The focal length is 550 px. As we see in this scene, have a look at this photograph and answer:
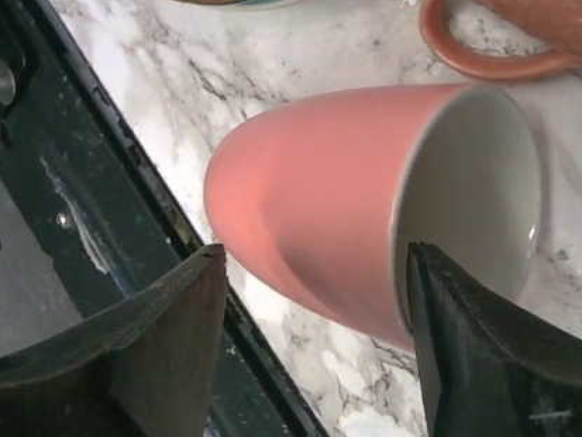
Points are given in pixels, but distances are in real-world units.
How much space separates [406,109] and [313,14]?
10.8 cm

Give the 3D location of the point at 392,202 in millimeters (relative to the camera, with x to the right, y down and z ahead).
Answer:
(24, -4, 130)

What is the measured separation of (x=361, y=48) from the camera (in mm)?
221

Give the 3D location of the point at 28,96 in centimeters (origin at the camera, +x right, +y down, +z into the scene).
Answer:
(-17.7, -8.3, 38.4)

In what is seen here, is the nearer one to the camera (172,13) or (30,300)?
(172,13)

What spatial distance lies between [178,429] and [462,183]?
0.13m

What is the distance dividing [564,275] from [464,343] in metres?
0.13

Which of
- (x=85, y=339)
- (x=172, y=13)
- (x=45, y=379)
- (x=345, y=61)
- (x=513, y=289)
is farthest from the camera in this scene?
(x=172, y=13)

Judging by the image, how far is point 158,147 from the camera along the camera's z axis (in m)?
0.32

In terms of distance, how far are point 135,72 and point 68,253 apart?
0.15 m

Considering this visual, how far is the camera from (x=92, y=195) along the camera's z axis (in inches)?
14.57

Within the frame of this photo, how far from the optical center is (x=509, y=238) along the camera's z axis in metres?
0.19

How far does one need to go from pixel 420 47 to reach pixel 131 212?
216 millimetres

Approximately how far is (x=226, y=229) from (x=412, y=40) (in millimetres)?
101

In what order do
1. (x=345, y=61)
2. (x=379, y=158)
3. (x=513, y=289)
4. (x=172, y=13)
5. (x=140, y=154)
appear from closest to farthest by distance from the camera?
(x=379, y=158)
(x=513, y=289)
(x=345, y=61)
(x=172, y=13)
(x=140, y=154)

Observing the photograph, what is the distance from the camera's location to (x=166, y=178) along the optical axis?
0.32 metres

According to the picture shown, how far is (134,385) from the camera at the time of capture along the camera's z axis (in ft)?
0.27

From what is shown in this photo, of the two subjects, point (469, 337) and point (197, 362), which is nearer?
point (469, 337)

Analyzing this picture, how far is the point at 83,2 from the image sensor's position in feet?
1.06

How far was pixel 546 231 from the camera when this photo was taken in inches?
7.73

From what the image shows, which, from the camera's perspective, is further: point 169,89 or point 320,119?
point 169,89

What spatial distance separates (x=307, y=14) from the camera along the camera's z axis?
0.763 feet

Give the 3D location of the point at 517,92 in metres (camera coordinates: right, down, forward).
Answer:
(0.081, -0.045, 0.188)
